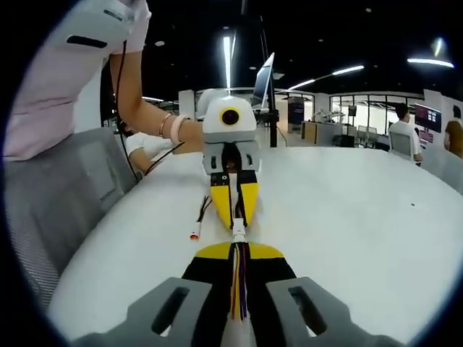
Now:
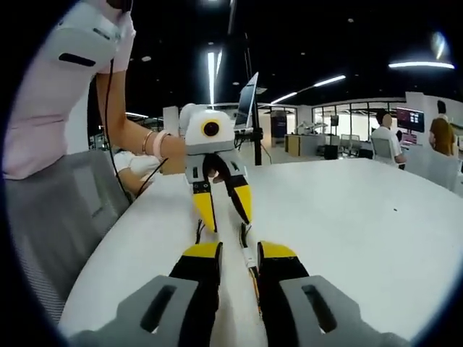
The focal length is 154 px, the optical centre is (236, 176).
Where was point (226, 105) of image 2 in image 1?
[243, 90]
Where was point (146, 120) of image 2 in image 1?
[161, 103]
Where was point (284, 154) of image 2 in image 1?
[300, 141]
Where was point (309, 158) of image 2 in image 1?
[325, 146]
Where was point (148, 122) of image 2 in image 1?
[164, 105]
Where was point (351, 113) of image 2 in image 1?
[369, 105]
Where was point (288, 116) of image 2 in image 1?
[305, 102]
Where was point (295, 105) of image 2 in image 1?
[313, 93]
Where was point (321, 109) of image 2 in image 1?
[339, 98]
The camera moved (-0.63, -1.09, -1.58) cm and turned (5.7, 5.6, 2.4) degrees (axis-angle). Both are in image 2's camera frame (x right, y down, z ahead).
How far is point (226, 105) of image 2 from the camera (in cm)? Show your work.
Same point in image 1: (243, 90)
Lens distortion: too large to triangulate
Depth by eye ≈ 531.9 cm
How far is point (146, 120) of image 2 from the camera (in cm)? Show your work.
Same point in image 1: (161, 103)
Lens distortion: too large to triangulate
Depth by eye ≈ 492.8 cm
